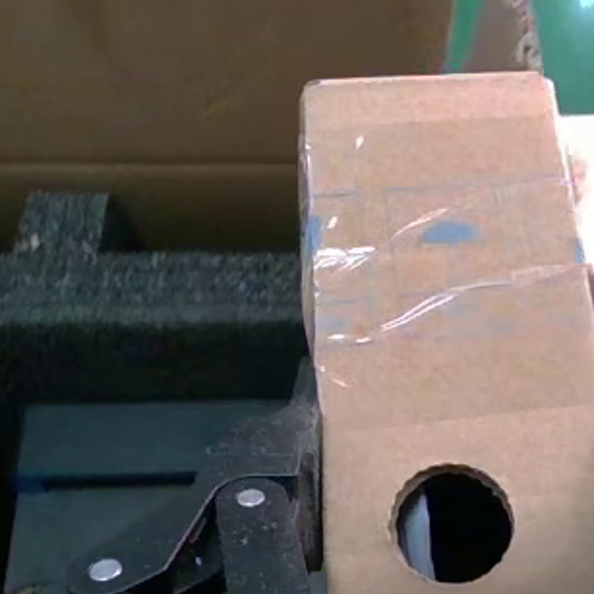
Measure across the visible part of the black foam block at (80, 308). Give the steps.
Real span ≈ 11.0 cm
Edge pixels: (51, 194), (105, 400)
Span in pixels = √((105 - 51)² + (400 - 194)²) = 213 px
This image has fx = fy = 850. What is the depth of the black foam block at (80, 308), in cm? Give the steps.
Distance from the camera = focal length × real span / span in pixels = 850 × 11.0 / 213 = 43.9 cm
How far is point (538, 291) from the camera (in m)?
0.15
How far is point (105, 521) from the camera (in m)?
0.46
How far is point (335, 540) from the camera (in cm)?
13.4
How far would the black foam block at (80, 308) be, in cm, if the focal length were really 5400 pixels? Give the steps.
Distance from the camera = focal length × real span / span in pixels = 5400 × 11.0 / 213 = 278.9 cm
